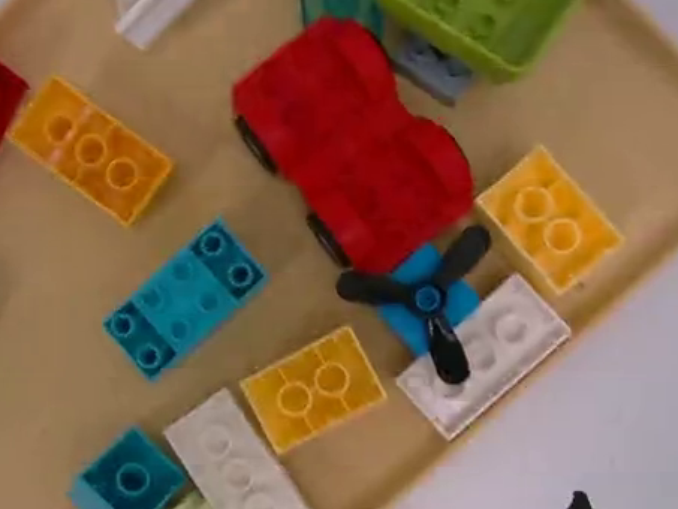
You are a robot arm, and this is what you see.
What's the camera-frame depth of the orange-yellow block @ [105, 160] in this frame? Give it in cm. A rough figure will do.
23 centimeters.
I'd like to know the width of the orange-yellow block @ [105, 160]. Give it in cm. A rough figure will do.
My estimate is 3 centimeters.
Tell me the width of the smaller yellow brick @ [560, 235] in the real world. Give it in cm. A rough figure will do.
Looks like 3 centimeters.
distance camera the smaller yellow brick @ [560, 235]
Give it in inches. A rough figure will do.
It's roughly 9 inches from the lens.
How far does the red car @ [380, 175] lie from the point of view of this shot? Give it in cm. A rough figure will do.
Its depth is about 22 centimeters.
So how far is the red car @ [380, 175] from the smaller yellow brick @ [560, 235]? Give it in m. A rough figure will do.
They're about 0.07 meters apart.
